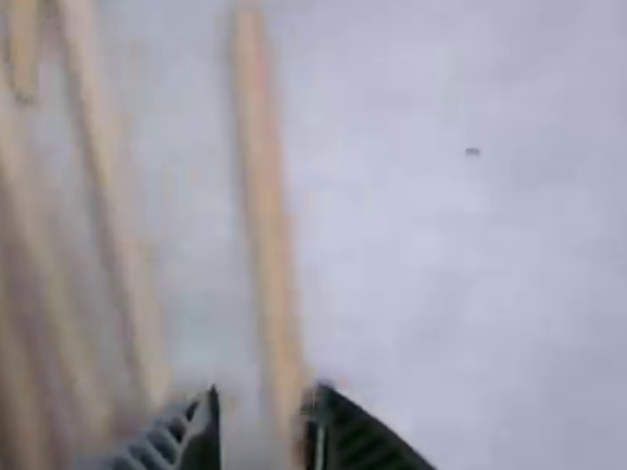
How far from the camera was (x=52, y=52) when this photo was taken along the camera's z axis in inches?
4.38

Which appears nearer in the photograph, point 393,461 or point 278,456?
point 393,461

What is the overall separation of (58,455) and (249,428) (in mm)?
37

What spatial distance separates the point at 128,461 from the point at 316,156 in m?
0.06

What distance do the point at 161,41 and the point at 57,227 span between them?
0.116ft

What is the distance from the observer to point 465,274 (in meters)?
0.12

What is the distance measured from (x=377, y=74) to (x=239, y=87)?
21 millimetres

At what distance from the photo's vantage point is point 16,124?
11.4 centimetres

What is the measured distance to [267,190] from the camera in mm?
116

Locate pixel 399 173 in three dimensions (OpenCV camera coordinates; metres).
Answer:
(0.014, -0.010, 0.116)

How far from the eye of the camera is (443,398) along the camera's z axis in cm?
12.6

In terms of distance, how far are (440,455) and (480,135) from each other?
2.27 inches

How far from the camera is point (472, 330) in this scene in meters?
0.12

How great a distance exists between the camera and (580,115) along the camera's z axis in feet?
0.37

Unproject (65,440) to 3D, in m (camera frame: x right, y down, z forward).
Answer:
(-0.047, 0.039, 0.129)

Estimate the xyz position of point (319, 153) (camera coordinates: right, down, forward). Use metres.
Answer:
(0.001, -0.013, 0.115)

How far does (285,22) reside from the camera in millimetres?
110

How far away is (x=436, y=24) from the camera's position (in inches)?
4.36

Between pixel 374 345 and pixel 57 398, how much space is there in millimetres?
59
